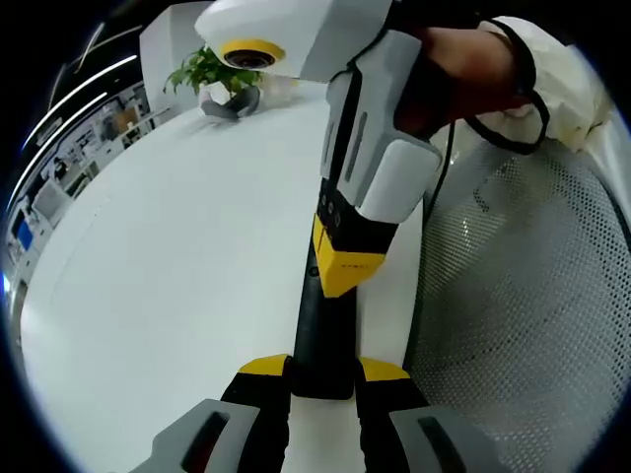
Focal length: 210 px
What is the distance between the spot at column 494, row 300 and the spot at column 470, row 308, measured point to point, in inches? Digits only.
0.8
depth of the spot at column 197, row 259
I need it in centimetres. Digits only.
17.4
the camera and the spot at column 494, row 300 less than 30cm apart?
Yes
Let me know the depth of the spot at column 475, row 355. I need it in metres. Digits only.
0.107
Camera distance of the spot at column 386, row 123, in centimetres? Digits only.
5.3
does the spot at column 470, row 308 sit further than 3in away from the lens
Yes
